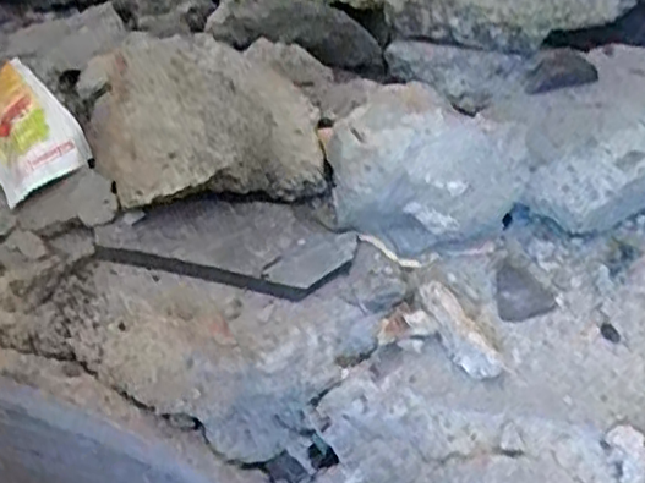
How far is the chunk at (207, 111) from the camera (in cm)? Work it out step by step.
Opposite edges: (87, 124), (317, 124)
Physical span ~ 7.8 cm
Apparent span = 317 - 87 = 230 px
Focal length ~ 790 px
Distance = focal length * physical span / apparent span = 790 * 7.8 / 230 = 26.8 cm
